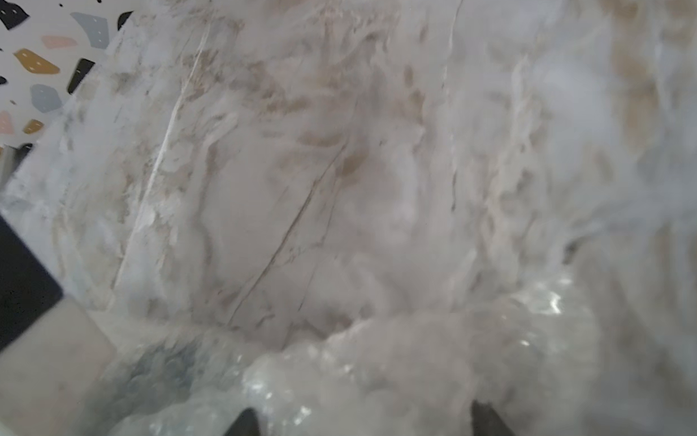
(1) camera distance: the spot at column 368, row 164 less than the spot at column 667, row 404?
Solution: No
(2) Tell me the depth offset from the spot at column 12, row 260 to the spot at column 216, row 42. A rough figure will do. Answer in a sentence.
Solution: The additional distance from the camera to the spot at column 216, row 42, beyond the spot at column 12, row 260, is 170 mm.
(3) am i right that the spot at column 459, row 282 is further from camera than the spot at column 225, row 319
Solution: No
